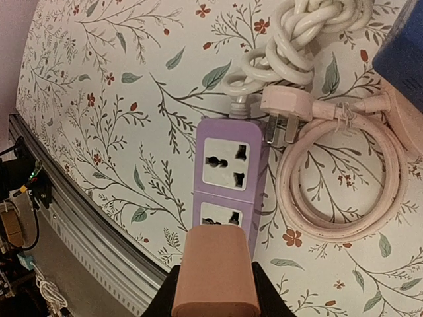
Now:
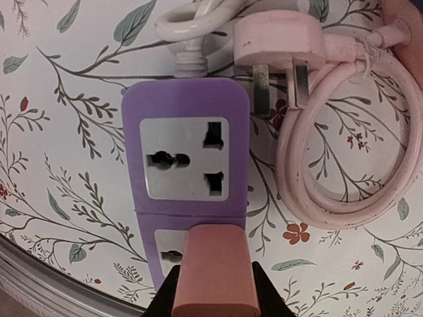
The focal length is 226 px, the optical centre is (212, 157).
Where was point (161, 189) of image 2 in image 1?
[210, 177]
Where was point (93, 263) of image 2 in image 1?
[148, 225]
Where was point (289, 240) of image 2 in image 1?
[286, 242]
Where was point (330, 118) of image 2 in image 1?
[327, 160]
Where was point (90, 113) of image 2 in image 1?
[179, 125]
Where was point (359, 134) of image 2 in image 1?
[348, 175]
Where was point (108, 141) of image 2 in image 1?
[186, 145]
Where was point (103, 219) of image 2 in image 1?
[168, 194]
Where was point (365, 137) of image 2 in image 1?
[353, 179]
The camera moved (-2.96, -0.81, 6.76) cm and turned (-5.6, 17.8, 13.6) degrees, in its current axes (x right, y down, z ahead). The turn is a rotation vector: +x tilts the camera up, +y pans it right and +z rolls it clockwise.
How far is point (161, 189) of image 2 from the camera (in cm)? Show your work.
In image 1: (210, 177)
Lens distortion: small
Without the rotation = (210, 177) rotated by (5.6, -17.8, -13.6) degrees = (140, 164)
Shift in y = 164 - 189 = -25 px
Pixels from centre = 164 - 157 = 7 px
Depth = (focal length * move down - pixels from centre * move ahead) / shift = (226 * (-0.81) - 7 * 6.76) / (-25) = (-183.06 - 47.32) / (-25) = -230.38 / (-25) = 9.2 cm
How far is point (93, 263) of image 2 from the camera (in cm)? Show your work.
In image 1: (148, 225)
Lens distortion: too large to triangulate
Depth by eye ≈ 15.4 cm
